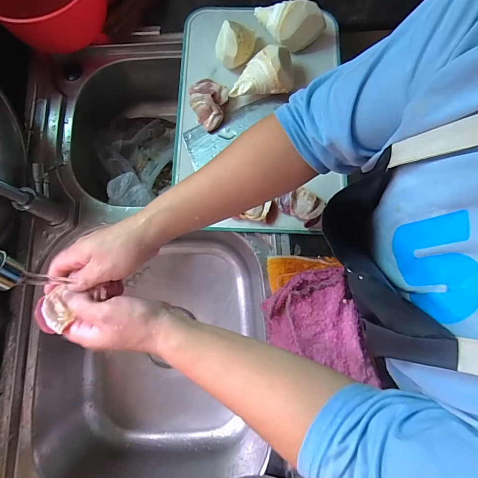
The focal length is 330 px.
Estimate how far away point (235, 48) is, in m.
0.518
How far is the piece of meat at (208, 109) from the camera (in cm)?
54.0
